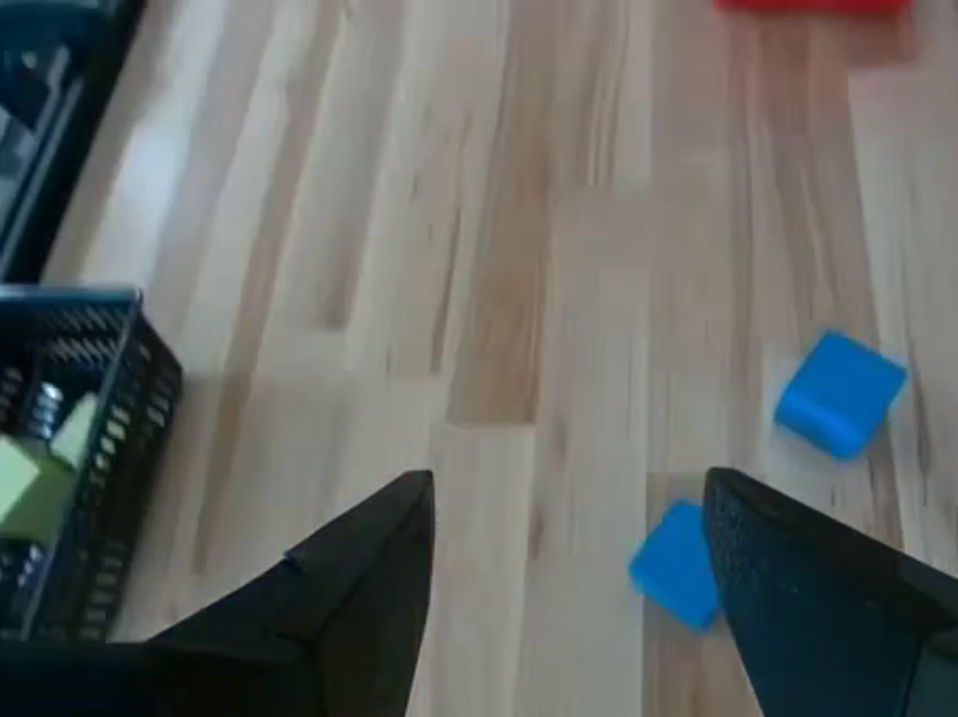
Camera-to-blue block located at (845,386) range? 22.9cm
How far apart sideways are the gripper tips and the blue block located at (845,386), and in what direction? 10.0cm to the right
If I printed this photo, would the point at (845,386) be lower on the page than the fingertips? no
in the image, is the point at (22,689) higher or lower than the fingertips lower
